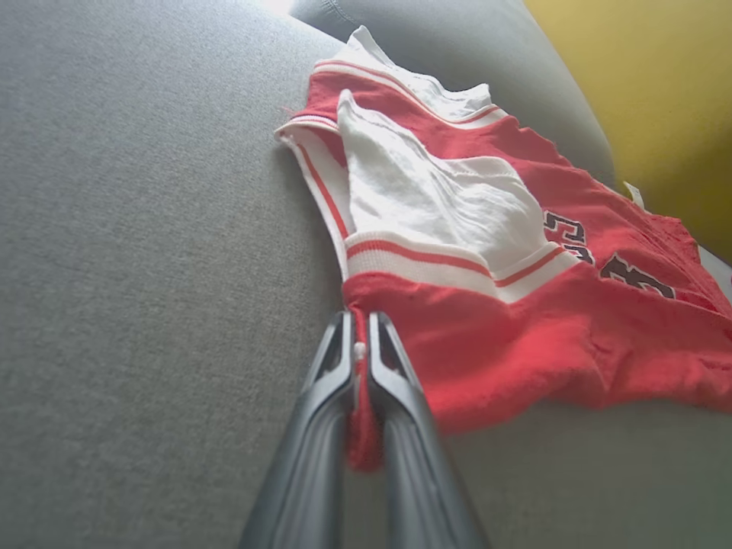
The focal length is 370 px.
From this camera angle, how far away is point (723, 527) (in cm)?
18.3

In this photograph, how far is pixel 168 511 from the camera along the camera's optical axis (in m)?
0.093

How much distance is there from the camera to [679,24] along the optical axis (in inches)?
25.80

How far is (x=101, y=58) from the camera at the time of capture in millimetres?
168

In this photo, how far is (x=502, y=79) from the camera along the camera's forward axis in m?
0.522

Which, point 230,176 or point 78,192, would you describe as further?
point 230,176

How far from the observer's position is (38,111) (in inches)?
5.41

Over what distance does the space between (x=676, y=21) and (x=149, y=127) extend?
916mm

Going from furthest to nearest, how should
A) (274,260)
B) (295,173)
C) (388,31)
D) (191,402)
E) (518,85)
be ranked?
1. (518,85)
2. (388,31)
3. (295,173)
4. (274,260)
5. (191,402)

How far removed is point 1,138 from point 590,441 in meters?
0.270

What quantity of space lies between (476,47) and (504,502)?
0.562 m

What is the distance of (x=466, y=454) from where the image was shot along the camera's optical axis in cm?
13.9

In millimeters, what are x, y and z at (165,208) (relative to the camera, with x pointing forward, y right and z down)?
(137, -75, -25)

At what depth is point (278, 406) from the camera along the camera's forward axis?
0.118 metres

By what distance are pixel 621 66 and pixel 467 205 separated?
0.808 m

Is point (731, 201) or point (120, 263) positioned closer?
point (120, 263)

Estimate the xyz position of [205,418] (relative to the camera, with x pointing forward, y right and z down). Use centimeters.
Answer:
(10.7, -4.8, 4.3)

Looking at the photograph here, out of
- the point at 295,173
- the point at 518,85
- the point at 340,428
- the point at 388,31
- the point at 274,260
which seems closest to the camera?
the point at 340,428

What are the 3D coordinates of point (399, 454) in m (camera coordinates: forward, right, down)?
(0.065, 0.006, 0.032)

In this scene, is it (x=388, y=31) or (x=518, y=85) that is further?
(x=518, y=85)

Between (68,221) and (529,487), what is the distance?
19.5 cm

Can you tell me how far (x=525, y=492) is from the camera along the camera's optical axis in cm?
14.2

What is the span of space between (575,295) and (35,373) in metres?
0.220
